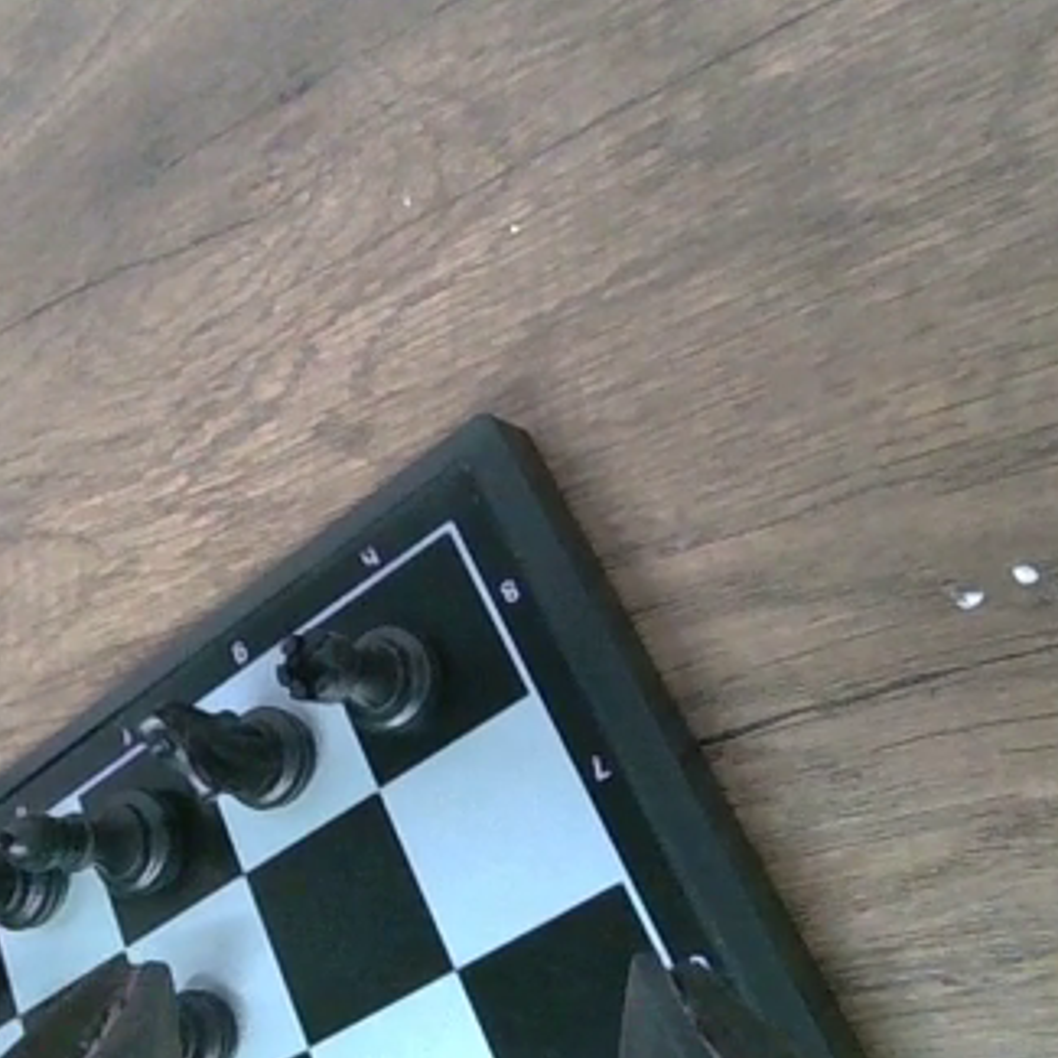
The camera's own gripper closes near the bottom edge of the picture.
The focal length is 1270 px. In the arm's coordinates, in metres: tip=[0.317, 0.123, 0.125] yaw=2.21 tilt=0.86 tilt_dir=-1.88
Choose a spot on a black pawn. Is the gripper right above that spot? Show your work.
Black pawn: at (258, 753)
Spot straight below the gripper: (808, 966)
Offset right in the image ≈ -0.081 m
Offset up in the image ≈ 0.032 m
Image right, in the arm's axes = (cos(yaw), sin(yaw)) = (cos(2.21), sin(2.21)) = (-0.597, 0.803)
Image up, in the arm's axes = (-sin(yaw), cos(yaw)) = (-0.803, -0.597)
Move = offset right × image right + offset up × image up = -0.081 × (-0.597, 0.803) + 0.032 × (-0.803, -0.597) = (0.023, -0.084) m
Goal = tip + move = (0.317, 0.123) + (0.023, -0.084) = (0.340, 0.039) m
Distance to move = √(0.023² + (-0.084)²) = 0.087 m
Lined up (within 0.02 m)? 0.087 ≥ 0.02, so no
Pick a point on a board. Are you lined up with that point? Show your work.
Board: at (424, 932)
Spot straight below the gripper: (808, 966)
Offset right in the image ≈ -0.056 m
Offset up in the image ≈ 0.003 m
Image right, in the arm's axes = (cos(yaw), sin(yaw)) = (cos(2.21), sin(2.21)) = (-0.597, 0.803)
Image up, in the arm's axes = (-sin(yaw), cos(yaw)) = (-0.803, -0.597)
Move = offset right × image right + offset up × image up = -0.056 × (-0.597, 0.803) + 0.003 × (-0.803, -0.597) = (0.031, -0.047) m
Goal = tip + move = (0.317, 0.123) + (0.031, -0.047) = (0.348, 0.076) m
Distance to move = √(0.031² + (-0.047)²) = 0.056 m
Lined up (within 0.02 m)? 0.056 ≥ 0.02, so no
